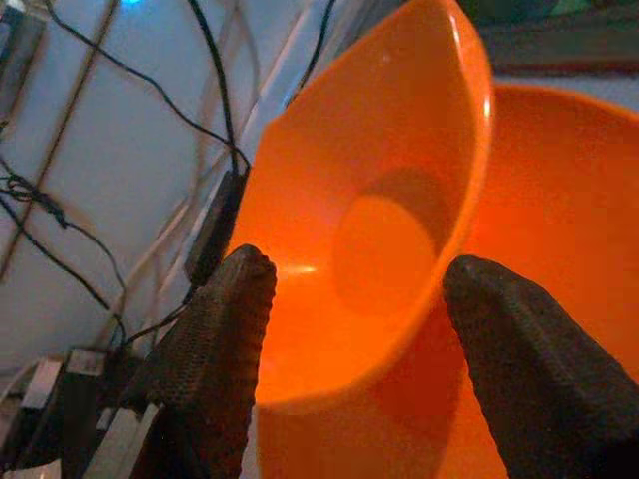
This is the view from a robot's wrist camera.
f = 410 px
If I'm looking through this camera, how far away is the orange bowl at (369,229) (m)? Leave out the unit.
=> 0.232
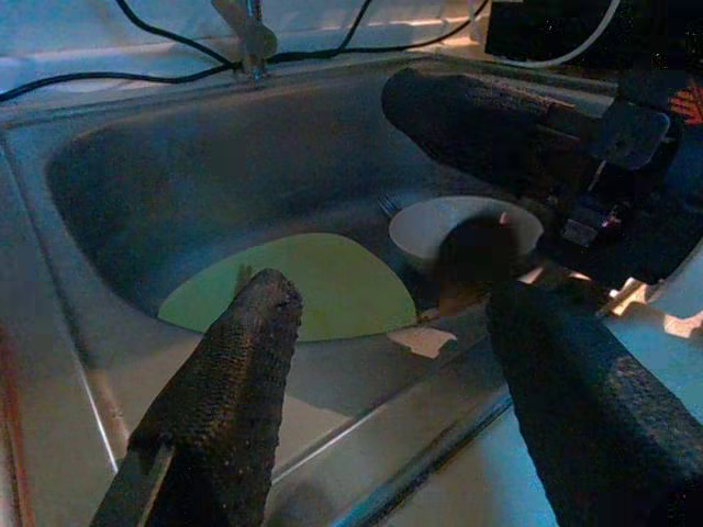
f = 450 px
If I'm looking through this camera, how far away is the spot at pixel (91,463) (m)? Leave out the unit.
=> 0.114
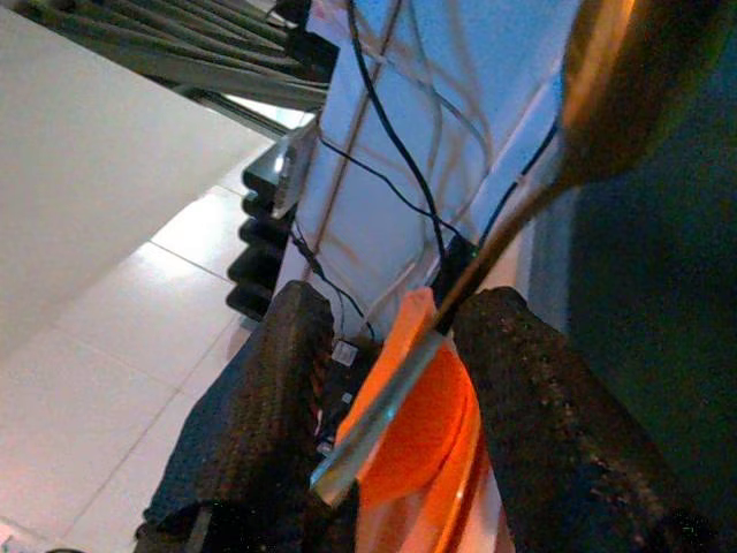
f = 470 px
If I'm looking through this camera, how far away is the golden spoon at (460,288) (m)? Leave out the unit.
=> 0.110
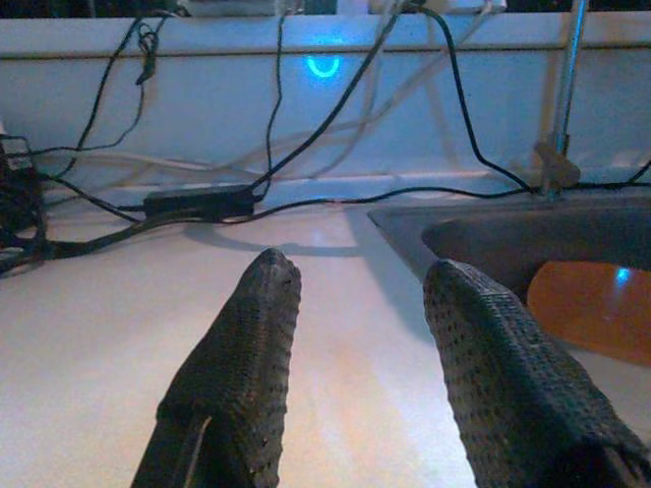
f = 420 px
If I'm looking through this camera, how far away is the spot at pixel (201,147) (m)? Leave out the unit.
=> 0.536
